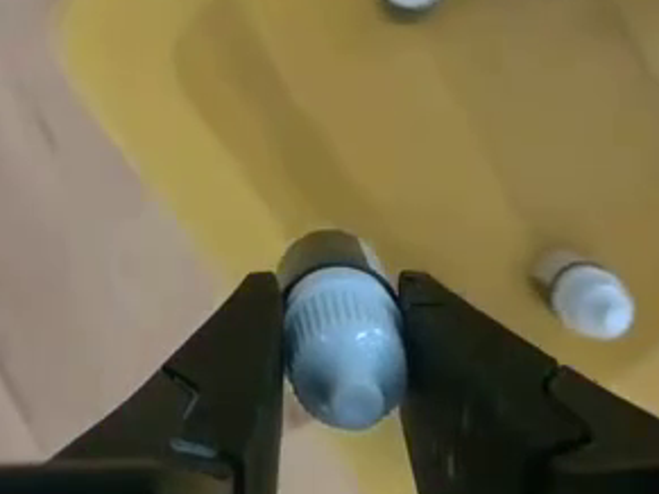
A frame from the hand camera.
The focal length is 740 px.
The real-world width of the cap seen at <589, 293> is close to 2.2cm.
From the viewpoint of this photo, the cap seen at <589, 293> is 19.0cm away.
